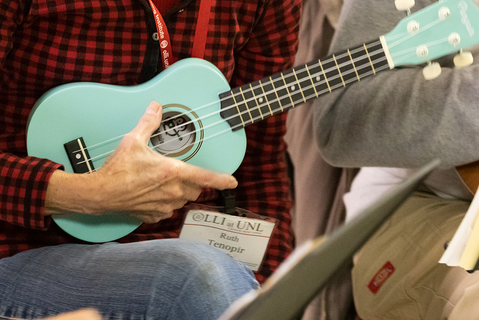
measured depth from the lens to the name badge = 91.6 centimetres
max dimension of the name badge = 9.6 centimetres
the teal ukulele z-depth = 88.3 centimetres
